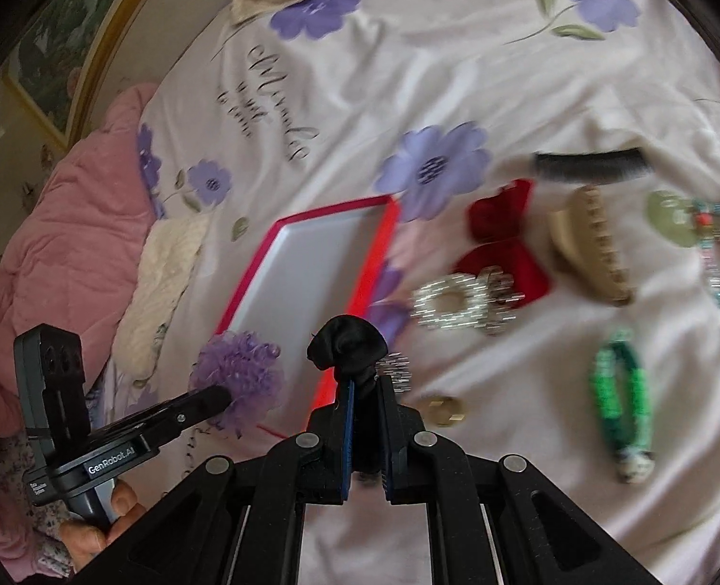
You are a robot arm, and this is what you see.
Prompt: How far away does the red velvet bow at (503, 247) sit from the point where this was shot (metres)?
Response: 0.219 metres

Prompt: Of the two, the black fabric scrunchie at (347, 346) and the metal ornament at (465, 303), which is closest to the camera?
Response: The black fabric scrunchie

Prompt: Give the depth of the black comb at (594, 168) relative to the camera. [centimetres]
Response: 20.2 centimetres

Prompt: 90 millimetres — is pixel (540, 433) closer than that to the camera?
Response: No

